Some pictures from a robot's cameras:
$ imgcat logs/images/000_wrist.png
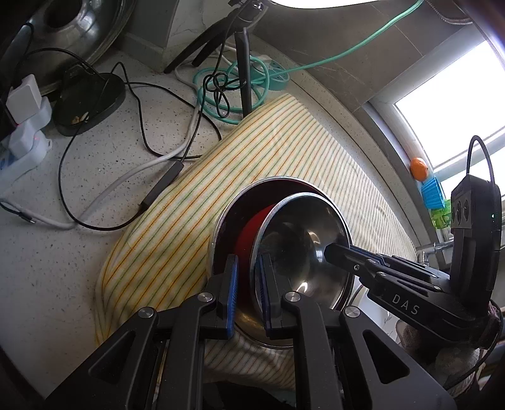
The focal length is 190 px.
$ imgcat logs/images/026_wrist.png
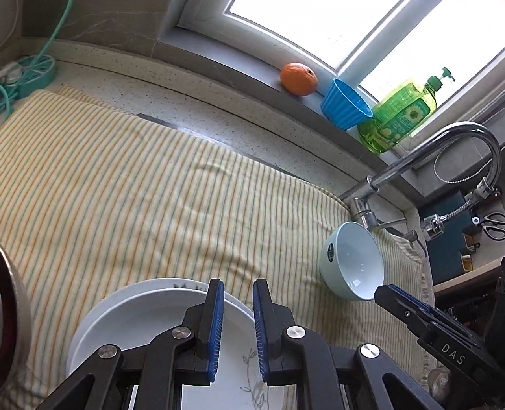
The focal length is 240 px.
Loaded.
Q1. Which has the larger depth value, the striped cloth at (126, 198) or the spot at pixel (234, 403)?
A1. The striped cloth at (126, 198).

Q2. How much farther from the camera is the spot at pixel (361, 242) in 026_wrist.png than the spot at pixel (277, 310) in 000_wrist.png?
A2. 10.1 in.

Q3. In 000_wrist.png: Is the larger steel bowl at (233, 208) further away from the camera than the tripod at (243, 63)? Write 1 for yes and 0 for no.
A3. 0

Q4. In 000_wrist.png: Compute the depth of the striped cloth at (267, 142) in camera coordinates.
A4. 10.2 in.

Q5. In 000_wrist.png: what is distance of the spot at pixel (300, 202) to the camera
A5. 5.9 in.

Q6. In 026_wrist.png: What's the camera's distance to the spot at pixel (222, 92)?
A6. 16.3 in.

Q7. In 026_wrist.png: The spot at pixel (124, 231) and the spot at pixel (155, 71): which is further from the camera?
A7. The spot at pixel (155, 71).

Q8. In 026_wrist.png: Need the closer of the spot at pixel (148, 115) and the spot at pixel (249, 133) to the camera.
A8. The spot at pixel (148, 115).

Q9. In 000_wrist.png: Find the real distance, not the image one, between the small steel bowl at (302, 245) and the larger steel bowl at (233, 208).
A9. 3.0 in.

